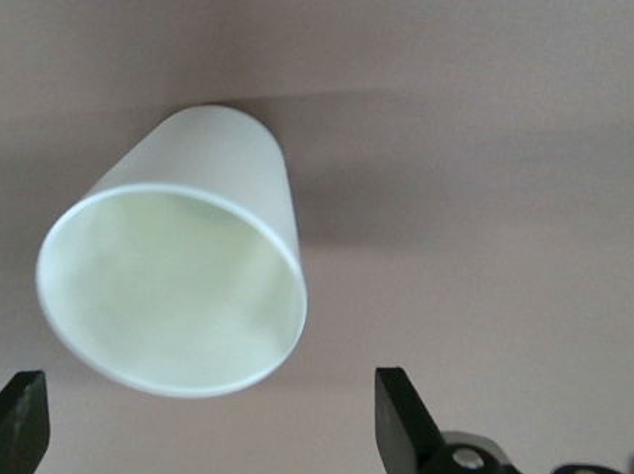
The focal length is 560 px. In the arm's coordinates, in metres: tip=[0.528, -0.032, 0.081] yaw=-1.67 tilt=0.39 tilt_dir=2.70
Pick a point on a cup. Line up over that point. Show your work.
Cup: at (173, 283)
Going straight down, the gripper lands at: (224, 317)
Gap right in the picture ≈ -0.021 m
Gap up in the picture ≈ 0.001 m
Picture right, in the arm's axes = (cos(yaw), sin(yaw)) = (cos(-1.67), sin(-1.67)) = (-0.099, -0.995)
Picture up, in the arm's axes = (-sin(yaw), cos(yaw)) = (0.995, -0.099)
Move = gap right · picture right + gap up · picture up = -0.021 · (-0.099, -0.995) + 0.001 · (0.995, -0.099) = (0.003, 0.021) m
New position = tip + move = (0.528, -0.032) + (0.003, 0.021) = (0.531, -0.011) m
Distance to move = √(0.003² + 0.021²) = 0.021 m
Lined up before moving (within 0.02 m)? 0.021 ≥ 0.02, so no
